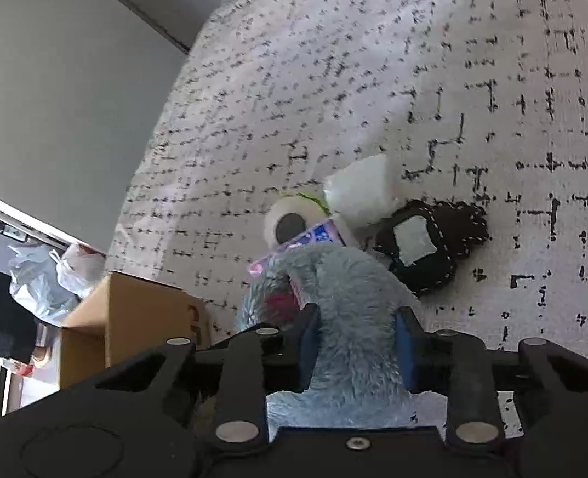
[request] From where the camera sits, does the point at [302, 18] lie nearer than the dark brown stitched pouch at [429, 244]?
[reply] no
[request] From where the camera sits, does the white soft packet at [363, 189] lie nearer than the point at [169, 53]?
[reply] yes
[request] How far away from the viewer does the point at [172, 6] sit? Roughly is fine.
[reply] ~137 cm
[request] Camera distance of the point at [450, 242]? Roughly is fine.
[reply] ~21 cm
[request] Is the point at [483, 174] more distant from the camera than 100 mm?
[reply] yes
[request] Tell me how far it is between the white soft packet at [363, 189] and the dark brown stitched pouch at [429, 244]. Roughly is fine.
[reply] ~6 cm
